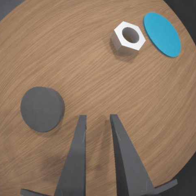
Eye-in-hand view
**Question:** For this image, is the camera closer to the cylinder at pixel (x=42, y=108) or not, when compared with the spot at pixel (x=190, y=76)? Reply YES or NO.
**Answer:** YES.

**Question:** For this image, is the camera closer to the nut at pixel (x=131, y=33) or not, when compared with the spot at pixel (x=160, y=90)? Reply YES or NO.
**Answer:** YES.

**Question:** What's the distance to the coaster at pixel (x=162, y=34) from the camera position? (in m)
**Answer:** 0.133 m.

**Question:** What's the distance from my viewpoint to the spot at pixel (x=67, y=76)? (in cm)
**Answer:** 12.0 cm.

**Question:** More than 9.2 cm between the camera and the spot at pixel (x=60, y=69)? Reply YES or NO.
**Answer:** YES.

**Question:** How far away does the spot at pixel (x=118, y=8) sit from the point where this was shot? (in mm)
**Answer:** 123 mm.

